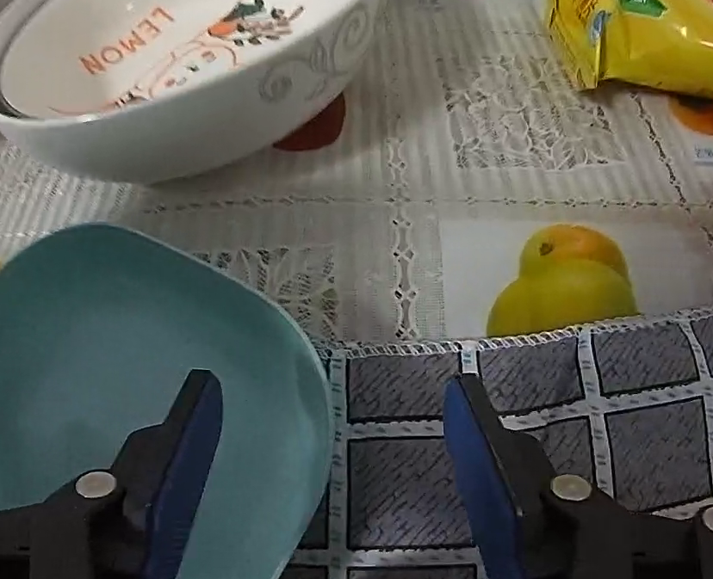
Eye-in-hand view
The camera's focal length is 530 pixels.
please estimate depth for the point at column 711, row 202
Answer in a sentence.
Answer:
The point at column 711, row 202 sits 19.2 cm from the camera.
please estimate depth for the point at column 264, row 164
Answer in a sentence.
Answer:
The point at column 264, row 164 sits 21.8 cm from the camera.
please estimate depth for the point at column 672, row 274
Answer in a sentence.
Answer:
The point at column 672, row 274 sits 17.2 cm from the camera.
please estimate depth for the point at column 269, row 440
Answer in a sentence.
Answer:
The point at column 269, row 440 sits 15.2 cm from the camera.
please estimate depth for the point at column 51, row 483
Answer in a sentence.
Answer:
The point at column 51, row 483 sits 15.2 cm from the camera.
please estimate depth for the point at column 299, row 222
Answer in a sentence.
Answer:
The point at column 299, row 222 sits 19.3 cm from the camera.
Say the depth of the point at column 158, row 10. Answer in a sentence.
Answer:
The depth at the point at column 158, row 10 is 25.9 cm.
